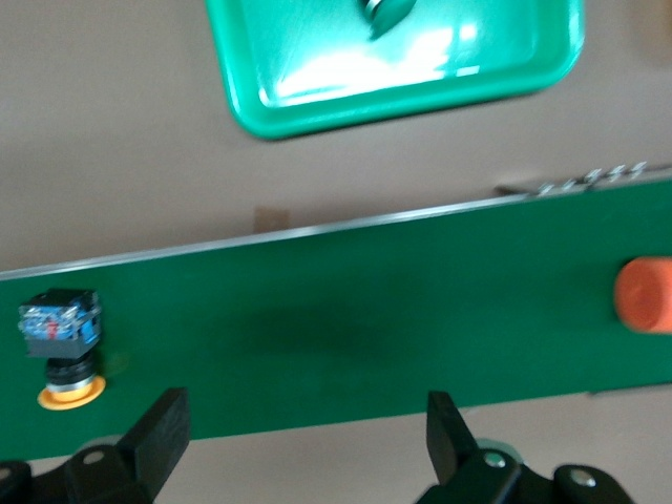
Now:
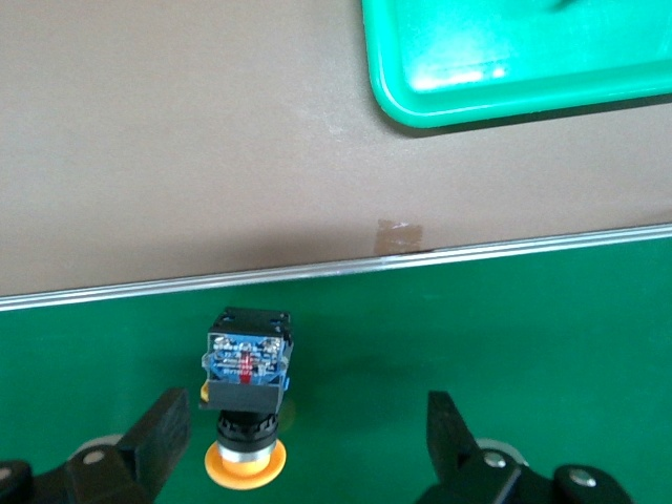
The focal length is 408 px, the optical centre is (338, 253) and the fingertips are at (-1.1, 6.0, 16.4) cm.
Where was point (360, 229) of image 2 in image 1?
[239, 215]
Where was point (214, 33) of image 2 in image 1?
[112, 68]
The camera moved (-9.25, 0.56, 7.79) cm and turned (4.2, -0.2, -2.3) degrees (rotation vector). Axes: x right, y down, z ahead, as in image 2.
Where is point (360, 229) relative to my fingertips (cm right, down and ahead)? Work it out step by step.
Same point in image 1: (239, 215)
Lens distortion: small
Without the rotation = (239, 215) rotated by (-4.2, 0.2, 2.3) degrees = (242, 241)
Shift in x = 242 - 360 = -118 px
Pixels from centre = 242 - 338 = -96 px
Depth = (focal length * move right - pixels from centre * move ahead) / shift = (408 * (-9.25) - (-96) * 7.79) / (-118) = (-3774 - (-747.84)) / (-118) = -3026.16 / (-118) = 25.6 cm
Right of the camera = (x - centre x) * depth / focal length = (360 - 338) * 25.6 / 408 = 1.4 cm
Down from the camera = (y - centre y) * depth / focal length = (229 - 253) * 25.6 / 408 = -1.5 cm
Offset = (right, down, depth) - fingertips = (1.4, -1.5, 25.6) - (-1.1, 6.0, 16.4) = (2.5, -7.5, 9.2) cm
Is that point where the fingertips would close? no
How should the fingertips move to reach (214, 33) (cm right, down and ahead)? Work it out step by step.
Same point in image 1: (112, 68)
Lens distortion: small
Without the rotation = (112, 68) rotated by (-4.2, 0.2, 2.3) degrees = (127, 95)
Shift in x = 127 - 214 = -87 px
Pixels from centre = 127 - 338 = -211 px
Depth = (focal length * move right - pixels from centre * move ahead) / shift = (408 * (-9.25) - (-211) * 7.79) / (-87) = (-3774 - (-1643.69)) / (-87) = -2130.31 / (-87) = 24.5 cm
Right of the camera ≈ -7.5 cm
Down from the camera ≈ -13.4 cm
Offset = (right, down, depth) - fingertips = (-7.5, -13.4, 24.5) - (-1.1, 6.0, 16.4) = (-6.4, -19.4, 8.1) cm
Is that point where the fingertips would close? no
